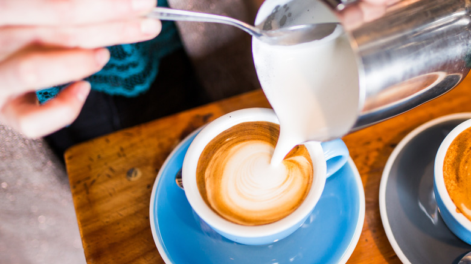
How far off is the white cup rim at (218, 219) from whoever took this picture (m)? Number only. 0.276
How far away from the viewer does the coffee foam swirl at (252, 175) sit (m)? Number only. 0.316
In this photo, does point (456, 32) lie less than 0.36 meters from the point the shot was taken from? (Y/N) Y
